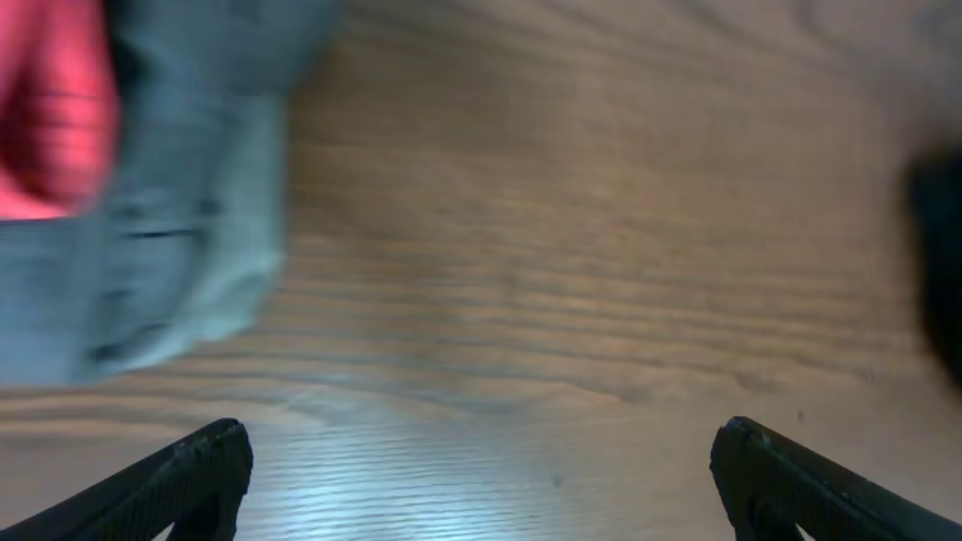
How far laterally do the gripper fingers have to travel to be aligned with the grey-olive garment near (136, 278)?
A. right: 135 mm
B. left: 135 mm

B. left: 135 mm

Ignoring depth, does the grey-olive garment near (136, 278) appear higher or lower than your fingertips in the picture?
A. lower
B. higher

B. higher

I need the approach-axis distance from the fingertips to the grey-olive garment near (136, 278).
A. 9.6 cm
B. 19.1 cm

A. 9.6 cm

